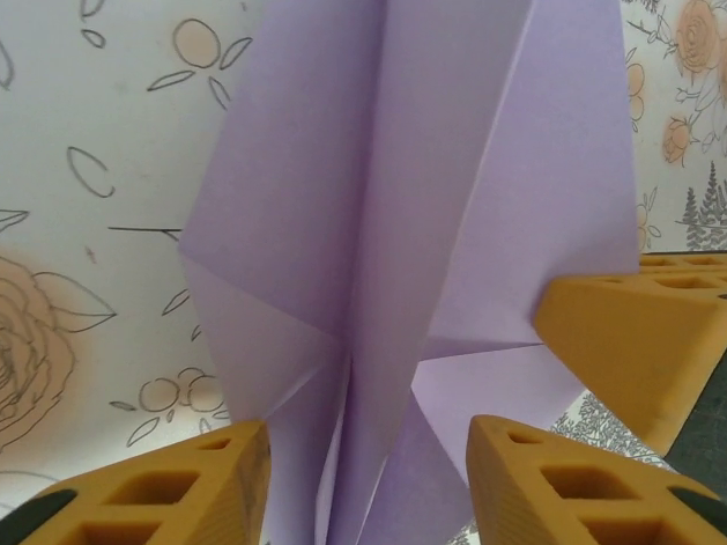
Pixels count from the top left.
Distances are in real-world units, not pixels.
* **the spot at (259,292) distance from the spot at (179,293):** 2 cm
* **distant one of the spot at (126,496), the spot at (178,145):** The spot at (178,145)
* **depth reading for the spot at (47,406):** 9 cm
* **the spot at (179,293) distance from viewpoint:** 10 cm
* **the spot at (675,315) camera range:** 9 cm
